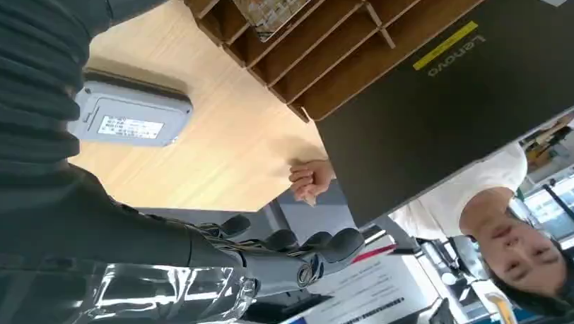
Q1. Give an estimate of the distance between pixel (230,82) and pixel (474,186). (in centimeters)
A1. Approximately 76.8 centimeters

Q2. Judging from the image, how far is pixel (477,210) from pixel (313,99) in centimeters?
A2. Approximately 75.9 centimeters

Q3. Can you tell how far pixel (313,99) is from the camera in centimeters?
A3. Approximately 29.3 centimeters

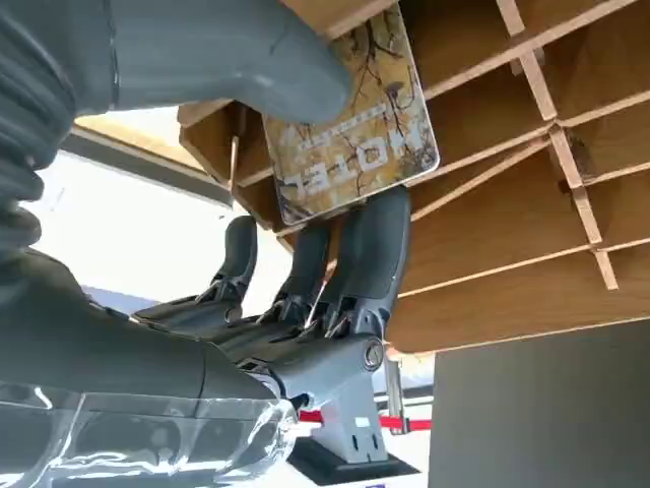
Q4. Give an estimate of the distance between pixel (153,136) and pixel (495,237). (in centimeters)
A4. Approximately 20.2 centimeters

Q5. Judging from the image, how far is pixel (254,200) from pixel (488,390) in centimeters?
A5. Approximately 18.3 centimeters

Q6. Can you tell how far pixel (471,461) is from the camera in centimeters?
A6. Approximately 23.4 centimeters

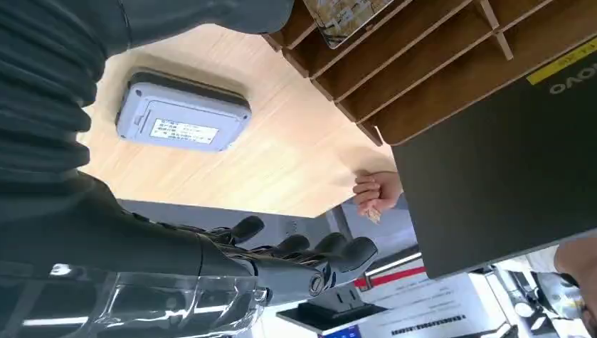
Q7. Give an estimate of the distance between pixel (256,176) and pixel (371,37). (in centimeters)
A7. Approximately 34.2 centimeters

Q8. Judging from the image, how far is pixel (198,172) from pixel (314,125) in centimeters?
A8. Approximately 17.8 centimeters

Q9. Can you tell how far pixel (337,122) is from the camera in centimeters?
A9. Approximately 43.2 centimeters

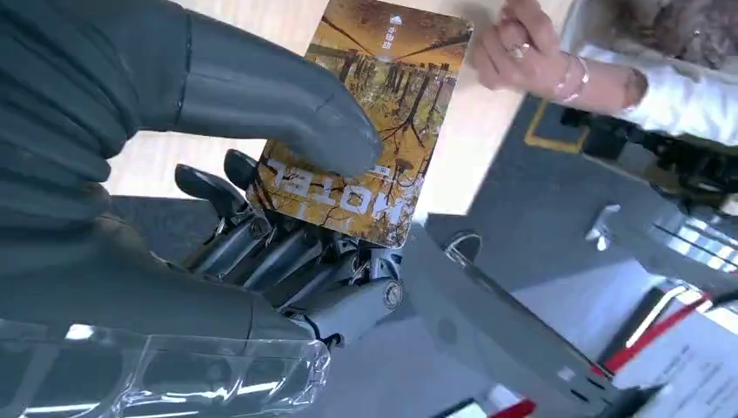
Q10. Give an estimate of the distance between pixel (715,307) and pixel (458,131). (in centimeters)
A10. Approximately 319.1 centimeters

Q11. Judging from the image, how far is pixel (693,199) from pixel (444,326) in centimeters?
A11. Approximately 143.7 centimeters

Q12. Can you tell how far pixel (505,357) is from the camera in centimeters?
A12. Approximately 120.4 centimeters

